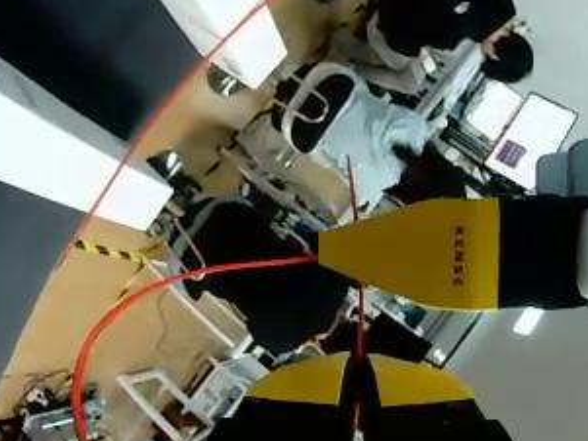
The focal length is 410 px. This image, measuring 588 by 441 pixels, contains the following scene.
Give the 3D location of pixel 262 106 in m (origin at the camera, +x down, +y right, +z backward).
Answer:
(-0.624, -0.182, -2.213)

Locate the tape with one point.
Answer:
(237, 268)

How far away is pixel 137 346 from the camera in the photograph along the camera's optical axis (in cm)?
275.4

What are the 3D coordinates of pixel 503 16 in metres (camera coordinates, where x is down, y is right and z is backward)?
(-0.771, 0.776, -1.275)

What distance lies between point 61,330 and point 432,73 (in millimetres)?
2401

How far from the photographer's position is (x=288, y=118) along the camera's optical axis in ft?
4.906

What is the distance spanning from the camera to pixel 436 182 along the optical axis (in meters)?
1.304

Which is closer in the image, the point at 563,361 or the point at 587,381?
the point at 587,381

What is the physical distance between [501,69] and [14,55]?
67.59 inches

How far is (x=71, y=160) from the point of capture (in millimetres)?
318

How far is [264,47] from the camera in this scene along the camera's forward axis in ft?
1.399

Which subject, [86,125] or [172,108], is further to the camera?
[172,108]

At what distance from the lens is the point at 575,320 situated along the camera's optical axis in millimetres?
2992

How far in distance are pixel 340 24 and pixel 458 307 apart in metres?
2.402

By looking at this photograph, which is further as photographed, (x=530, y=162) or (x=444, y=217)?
(x=530, y=162)

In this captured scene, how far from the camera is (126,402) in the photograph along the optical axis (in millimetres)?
3158

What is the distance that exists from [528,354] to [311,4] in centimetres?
372.3

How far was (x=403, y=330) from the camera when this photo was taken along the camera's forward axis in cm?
208.6
